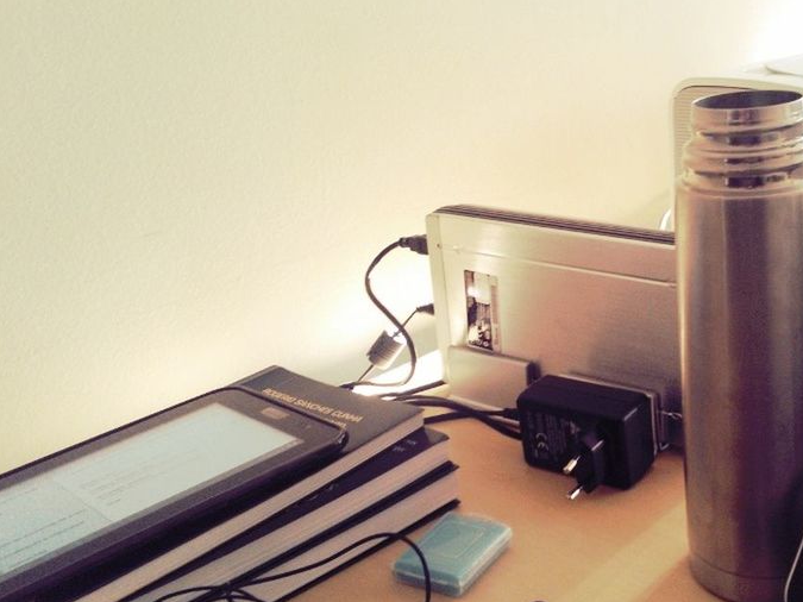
**Estimate the distance between the camera and the black power adapter.**
66.2 centimetres

**how far away is the stack of book from the camera in this shot**
59.2 centimetres

**Range to the silver thermos flask?**
54.2 centimetres

**How far into the scene is the blue plastic case, counting from the camera?**
61.4 centimetres

**Verify: the spot at pixel (100,236) has smaller depth from the camera than the spot at pixel (42,533). True or false?**
False

**How far away from the viewer does the spot at pixel (474,4) sit?**
85.4 centimetres

